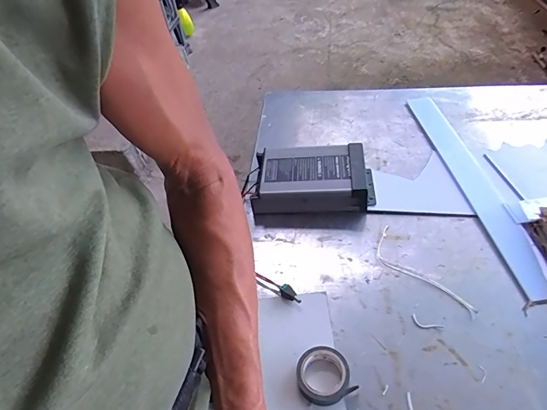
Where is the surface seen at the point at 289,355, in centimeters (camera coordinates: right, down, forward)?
(1.9, 17.8, 44.4)

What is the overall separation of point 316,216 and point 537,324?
12.32 inches

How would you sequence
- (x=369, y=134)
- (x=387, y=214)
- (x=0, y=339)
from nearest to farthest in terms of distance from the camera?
1. (x=0, y=339)
2. (x=387, y=214)
3. (x=369, y=134)

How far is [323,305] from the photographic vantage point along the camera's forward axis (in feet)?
1.589

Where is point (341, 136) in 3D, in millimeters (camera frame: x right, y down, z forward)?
(130, -130, 711)

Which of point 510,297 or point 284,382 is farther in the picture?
point 510,297

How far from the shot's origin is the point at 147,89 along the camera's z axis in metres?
0.254

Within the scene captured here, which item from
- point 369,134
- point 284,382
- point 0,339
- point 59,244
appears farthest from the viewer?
point 369,134

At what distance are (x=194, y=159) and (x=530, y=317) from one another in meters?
0.439

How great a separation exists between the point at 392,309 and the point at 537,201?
0.304 meters

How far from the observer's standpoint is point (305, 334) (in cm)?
45.8

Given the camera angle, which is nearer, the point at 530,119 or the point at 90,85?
the point at 90,85

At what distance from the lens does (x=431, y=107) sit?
746 millimetres

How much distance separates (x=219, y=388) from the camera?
309 mm

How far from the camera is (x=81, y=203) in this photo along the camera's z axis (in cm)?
23.8

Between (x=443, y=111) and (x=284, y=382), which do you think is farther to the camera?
(x=443, y=111)

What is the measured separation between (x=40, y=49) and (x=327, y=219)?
1.473 ft

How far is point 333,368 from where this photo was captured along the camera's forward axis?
0.428 m

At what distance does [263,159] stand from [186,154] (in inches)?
12.37

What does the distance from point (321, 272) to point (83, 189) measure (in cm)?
35.0

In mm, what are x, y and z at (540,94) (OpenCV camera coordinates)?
(574, -238, 796)

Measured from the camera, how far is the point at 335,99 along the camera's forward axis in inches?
31.71

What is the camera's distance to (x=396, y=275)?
50.7 cm
